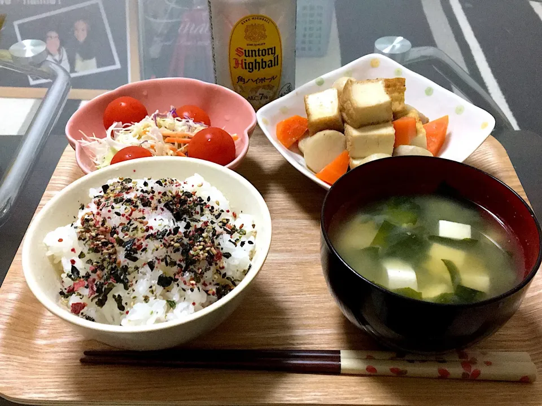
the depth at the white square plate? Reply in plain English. Along the camera's viewing axis, the white square plate is 48.3 centimeters out.
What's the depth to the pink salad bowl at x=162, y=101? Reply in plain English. The distance between the camera and the pink salad bowl at x=162, y=101 comes out to 49.6 centimeters.
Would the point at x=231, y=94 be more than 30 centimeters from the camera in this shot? yes
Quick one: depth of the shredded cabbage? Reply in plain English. From the lens, the shredded cabbage is about 46.9 centimeters away.
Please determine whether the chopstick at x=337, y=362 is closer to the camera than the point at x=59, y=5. yes
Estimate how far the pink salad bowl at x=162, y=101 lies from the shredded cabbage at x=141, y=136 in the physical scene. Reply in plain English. The shredded cabbage at x=141, y=136 and the pink salad bowl at x=162, y=101 are 4.0 centimeters apart.
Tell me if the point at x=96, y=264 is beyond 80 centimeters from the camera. no
